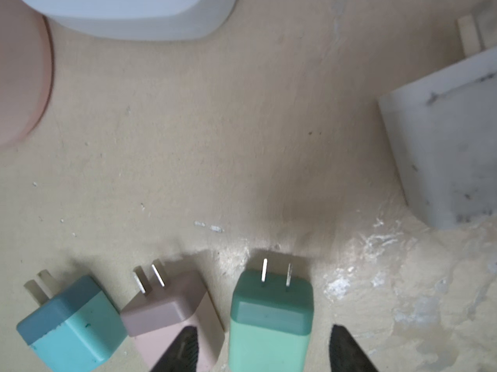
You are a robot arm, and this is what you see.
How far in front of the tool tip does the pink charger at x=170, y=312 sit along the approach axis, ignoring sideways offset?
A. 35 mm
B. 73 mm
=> A
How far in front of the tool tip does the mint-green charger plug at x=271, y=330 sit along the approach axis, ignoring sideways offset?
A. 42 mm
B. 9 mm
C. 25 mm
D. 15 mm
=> C
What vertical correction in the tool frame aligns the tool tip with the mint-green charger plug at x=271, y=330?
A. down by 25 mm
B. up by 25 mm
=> A
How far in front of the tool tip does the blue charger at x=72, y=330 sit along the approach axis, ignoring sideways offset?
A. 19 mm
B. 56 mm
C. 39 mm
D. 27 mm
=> C
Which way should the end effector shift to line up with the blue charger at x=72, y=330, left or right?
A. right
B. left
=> B
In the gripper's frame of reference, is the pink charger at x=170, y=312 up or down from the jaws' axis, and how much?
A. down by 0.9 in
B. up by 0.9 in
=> A
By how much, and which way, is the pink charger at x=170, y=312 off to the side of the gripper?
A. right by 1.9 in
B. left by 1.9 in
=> B
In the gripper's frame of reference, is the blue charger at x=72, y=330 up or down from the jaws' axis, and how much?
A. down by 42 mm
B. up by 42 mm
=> A
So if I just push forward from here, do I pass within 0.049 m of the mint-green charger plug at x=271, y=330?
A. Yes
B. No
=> A
